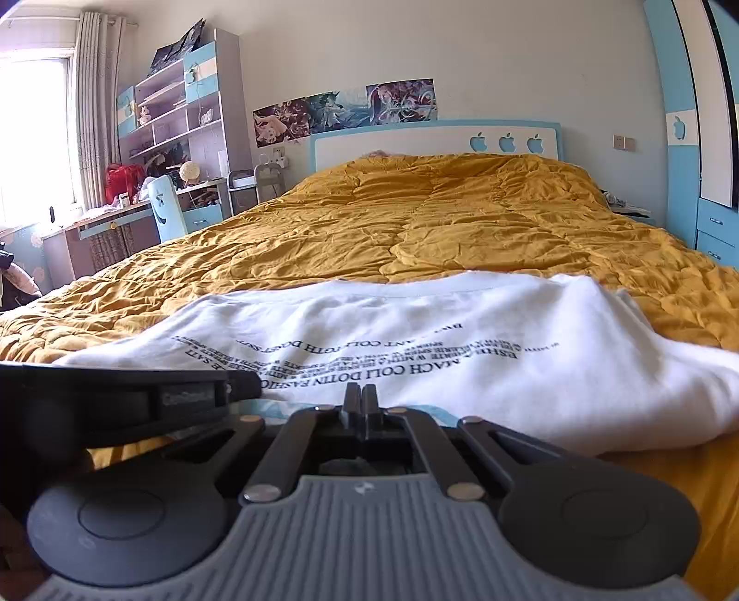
**Question:** Please report the distance between the lens and the spot at pixel column 107, row 521.
**Answer:** The camera is 0.04 m from the spot at pixel column 107, row 521.

**Question:** Looking at this photo, would you say the spot at pixel column 611, row 136 is nearer to the camera than the spot at pixel column 220, row 119?
**Answer:** Yes

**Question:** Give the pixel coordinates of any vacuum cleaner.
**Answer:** I don't see any vacuum cleaner in this image.

